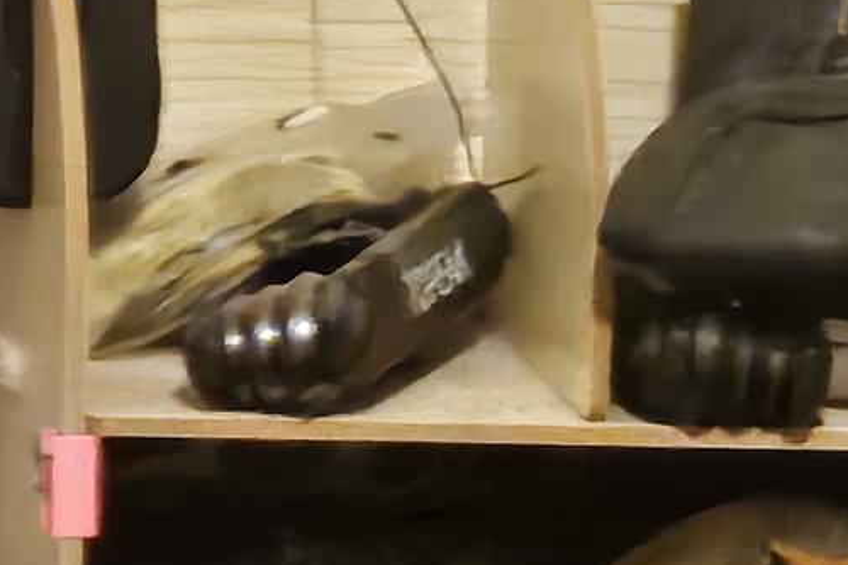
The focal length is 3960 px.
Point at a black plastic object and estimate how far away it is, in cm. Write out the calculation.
Position in the image: (353, 314)
Edge pixels: (197, 391), (507, 233)
Size in pixels = √((507 - 197)² + (391 - 233)²) = 348 px
Physical size ≈ 7.7 cm
Distance from the camera = focal length · physical size / size in pixels = 3960 · 7.7 / 348 = 87.6 cm
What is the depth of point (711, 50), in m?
0.936
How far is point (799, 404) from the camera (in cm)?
87.9
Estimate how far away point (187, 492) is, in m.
1.008
